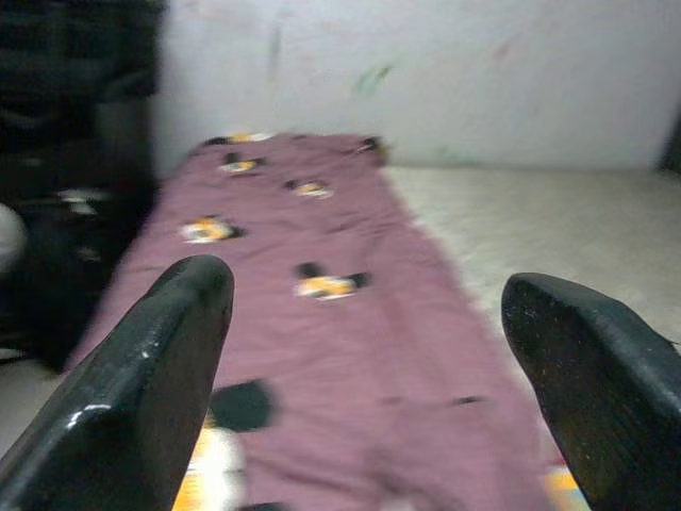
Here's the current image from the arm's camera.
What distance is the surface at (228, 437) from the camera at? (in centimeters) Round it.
47 centimeters
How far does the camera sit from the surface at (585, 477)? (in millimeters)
72 millimeters
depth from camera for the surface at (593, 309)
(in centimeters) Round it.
7 centimeters
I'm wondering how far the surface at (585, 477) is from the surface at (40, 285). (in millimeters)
1121 millimeters
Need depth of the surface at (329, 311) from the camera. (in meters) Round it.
0.70 meters
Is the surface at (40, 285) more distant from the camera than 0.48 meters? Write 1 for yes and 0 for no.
1
